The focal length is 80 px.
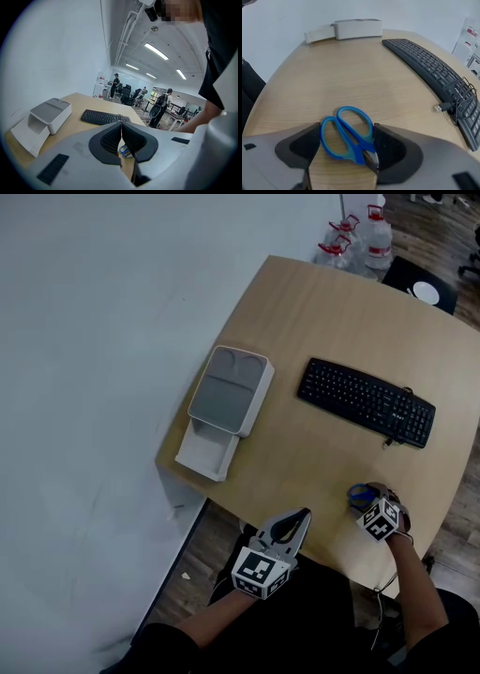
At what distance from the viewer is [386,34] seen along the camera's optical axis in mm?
406

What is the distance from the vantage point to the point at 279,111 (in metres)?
0.109

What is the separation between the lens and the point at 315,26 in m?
0.412

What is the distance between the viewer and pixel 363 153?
0.085 meters

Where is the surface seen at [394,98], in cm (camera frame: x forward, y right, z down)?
(14.1, 5.8, 0.7)

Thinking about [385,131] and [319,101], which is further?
[319,101]

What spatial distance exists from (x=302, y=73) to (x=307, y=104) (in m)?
0.111

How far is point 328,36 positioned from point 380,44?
0.249m

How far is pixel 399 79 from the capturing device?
17.2 cm

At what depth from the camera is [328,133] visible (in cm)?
9.7

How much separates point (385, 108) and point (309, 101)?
0.129m

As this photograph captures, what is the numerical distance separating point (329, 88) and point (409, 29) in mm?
907

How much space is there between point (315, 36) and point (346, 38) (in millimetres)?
151

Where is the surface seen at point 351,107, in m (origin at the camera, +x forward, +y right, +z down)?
(0.128, -0.015, 0.019)

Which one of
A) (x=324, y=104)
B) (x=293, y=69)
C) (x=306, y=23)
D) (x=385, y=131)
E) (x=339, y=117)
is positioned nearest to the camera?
(x=385, y=131)

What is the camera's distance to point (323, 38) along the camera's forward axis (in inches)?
12.19

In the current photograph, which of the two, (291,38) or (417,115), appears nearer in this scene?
(417,115)

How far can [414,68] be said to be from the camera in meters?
0.195

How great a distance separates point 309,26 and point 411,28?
901 millimetres

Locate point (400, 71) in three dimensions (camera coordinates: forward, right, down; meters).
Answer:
(0.189, 0.099, -0.055)

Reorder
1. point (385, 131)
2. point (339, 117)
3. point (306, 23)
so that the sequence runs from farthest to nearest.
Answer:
1. point (306, 23)
2. point (339, 117)
3. point (385, 131)

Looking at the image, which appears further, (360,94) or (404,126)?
(360,94)

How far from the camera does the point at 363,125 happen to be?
12.4 centimetres
